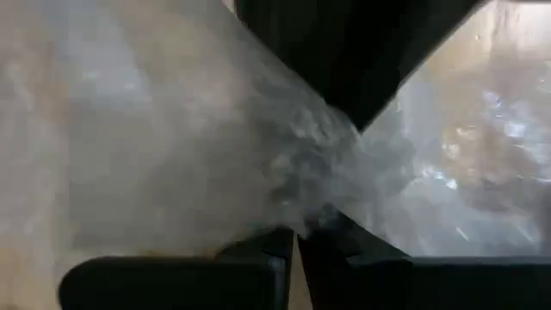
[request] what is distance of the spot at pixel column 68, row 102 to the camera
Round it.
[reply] ~15 cm
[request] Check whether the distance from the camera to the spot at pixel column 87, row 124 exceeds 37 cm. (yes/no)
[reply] no
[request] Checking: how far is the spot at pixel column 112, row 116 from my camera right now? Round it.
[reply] ~15 cm
